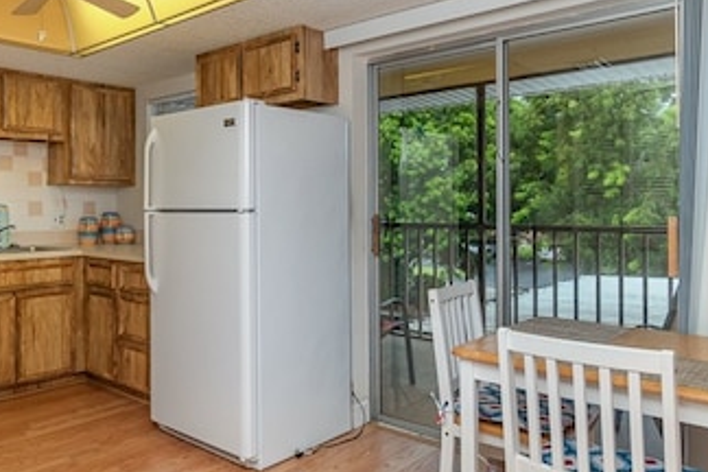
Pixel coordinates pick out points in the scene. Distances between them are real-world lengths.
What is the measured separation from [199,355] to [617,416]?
1.84 m

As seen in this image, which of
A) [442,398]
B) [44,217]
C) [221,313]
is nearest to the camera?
[442,398]

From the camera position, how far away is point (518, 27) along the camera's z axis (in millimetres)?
2967

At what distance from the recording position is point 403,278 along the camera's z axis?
141 inches

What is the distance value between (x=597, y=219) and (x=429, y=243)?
2.85 ft

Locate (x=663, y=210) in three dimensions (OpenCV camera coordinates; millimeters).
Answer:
(1233, -111, 2720)

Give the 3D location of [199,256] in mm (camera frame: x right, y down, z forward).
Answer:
(-783, 102, 3004)

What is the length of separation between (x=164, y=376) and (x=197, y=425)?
339mm

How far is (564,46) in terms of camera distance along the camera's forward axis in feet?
9.57

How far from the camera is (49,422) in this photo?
10.9 ft

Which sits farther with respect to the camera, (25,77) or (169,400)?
(25,77)

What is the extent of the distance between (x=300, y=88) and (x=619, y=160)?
155 centimetres

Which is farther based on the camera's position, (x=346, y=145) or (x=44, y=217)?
(x=44, y=217)

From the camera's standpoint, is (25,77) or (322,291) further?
(25,77)

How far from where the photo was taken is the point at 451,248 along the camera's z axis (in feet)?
11.0

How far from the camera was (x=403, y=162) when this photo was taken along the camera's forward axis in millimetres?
3487

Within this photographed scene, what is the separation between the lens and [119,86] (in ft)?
14.8

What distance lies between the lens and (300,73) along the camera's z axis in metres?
3.24

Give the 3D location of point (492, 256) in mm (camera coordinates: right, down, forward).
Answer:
(663, 95, 3198)

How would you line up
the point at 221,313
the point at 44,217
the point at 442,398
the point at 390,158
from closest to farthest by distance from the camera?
the point at 442,398 < the point at 221,313 < the point at 390,158 < the point at 44,217

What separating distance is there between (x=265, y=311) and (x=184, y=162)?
2.86 ft

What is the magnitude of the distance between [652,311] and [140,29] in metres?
2.81

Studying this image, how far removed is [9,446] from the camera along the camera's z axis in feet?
9.75
